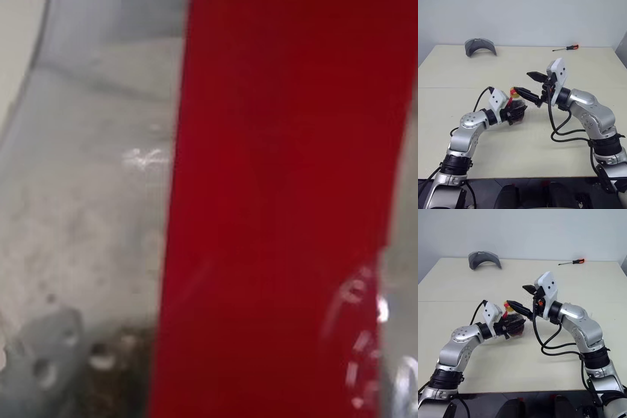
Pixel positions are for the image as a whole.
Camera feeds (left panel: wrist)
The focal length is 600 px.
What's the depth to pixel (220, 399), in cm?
9.5 centimetres
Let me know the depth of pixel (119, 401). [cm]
10.8 centimetres
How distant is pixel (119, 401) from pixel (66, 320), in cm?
4.8 centimetres
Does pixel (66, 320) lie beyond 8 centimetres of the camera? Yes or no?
Yes
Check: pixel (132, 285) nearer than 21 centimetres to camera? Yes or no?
Yes
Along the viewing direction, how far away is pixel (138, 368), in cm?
11.6 centimetres
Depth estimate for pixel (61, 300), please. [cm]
16.0 centimetres
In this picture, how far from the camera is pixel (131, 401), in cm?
10.7 centimetres
